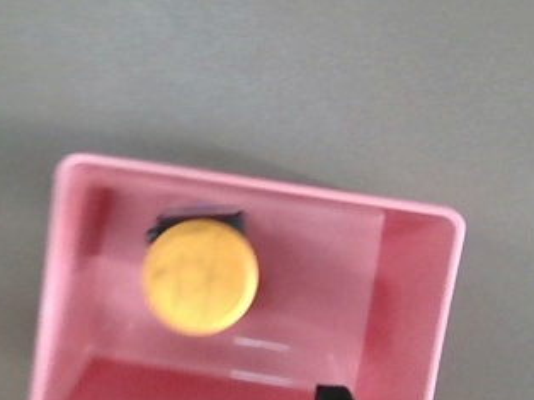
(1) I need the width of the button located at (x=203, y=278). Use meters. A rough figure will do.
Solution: It's about 0.04 m across.
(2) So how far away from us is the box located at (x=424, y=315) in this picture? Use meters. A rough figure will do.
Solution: Its depth is about 0.25 m.
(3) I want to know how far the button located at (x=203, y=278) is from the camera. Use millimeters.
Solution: Roughly 224 mm from the viewpoint.
